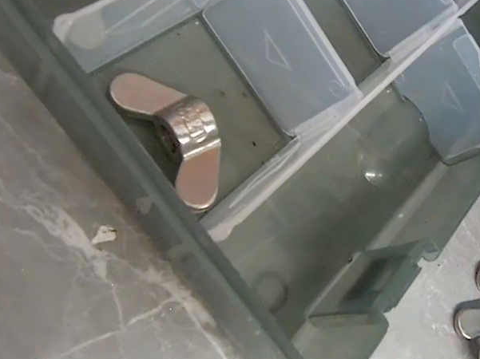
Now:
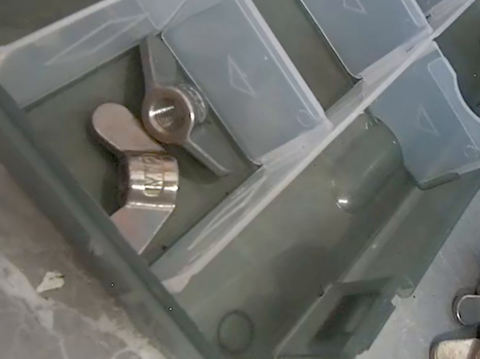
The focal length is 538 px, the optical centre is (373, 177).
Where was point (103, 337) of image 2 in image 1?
[151, 288]
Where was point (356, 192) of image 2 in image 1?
[384, 165]
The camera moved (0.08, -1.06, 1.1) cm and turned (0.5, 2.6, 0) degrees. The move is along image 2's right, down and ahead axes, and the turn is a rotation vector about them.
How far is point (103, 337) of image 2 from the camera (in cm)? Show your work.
Same point in image 1: (151, 288)
Lens distortion: small, but non-square pixels can throw off triangulation
Estimated depth ~ 17.8 cm
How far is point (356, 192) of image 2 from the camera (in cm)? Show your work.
Same point in image 1: (384, 165)
Lens distortion: small
Without the rotation = (384, 165) rotated by (-0.5, -2.6, 0) degrees = (360, 170)
Disparity in y = 170 - 192 = -22 px
Pixels from centre = 170 - 177 = -7 px
Depth = (focal length * move down - pixels from centre * move ahead) / disparity = (538 * (-1.06) - (-7) * 1.1) / (-22) = (-570.28 - (-7.7)) / (-22) = -562.58 / (-22) = 25.6 cm
